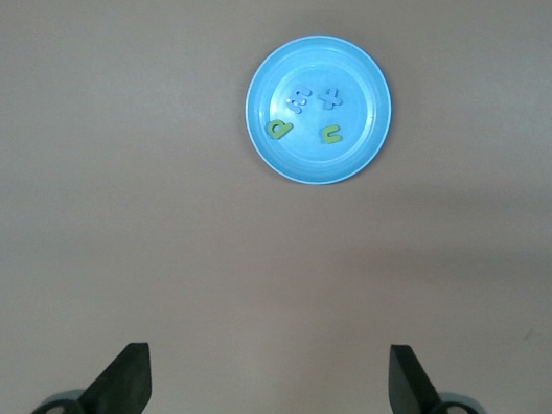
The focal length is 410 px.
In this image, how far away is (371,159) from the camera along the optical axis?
55.7cm

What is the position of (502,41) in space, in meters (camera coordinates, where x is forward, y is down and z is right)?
(0.536, -0.225, 0.307)

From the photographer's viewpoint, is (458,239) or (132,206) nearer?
(458,239)

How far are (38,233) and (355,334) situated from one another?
53.2cm

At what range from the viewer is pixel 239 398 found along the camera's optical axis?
672mm

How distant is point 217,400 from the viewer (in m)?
0.677

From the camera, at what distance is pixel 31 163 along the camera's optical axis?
2.113 ft

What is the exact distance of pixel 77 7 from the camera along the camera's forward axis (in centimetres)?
59.6

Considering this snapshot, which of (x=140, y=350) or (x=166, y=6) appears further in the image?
(x=166, y=6)

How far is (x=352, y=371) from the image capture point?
0.641 m

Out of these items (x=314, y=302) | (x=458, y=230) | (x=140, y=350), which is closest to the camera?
(x=140, y=350)

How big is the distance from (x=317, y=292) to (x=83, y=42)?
1.664ft

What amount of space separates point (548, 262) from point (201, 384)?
1.899 ft

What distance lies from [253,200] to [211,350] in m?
0.261

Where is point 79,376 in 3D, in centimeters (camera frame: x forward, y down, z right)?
(69.9, 29.1, -33.5)

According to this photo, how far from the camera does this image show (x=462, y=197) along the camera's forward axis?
0.576 m

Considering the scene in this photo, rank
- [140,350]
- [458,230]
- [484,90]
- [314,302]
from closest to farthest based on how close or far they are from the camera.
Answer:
[140,350]
[484,90]
[458,230]
[314,302]

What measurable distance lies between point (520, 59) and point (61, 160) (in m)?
0.683

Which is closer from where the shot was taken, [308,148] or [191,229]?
[308,148]

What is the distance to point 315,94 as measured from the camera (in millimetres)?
572

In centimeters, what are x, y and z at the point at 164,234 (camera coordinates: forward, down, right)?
(63.8, 4.3, -17.3)

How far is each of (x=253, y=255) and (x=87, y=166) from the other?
0.289 meters

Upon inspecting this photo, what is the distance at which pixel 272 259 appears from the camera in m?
0.625
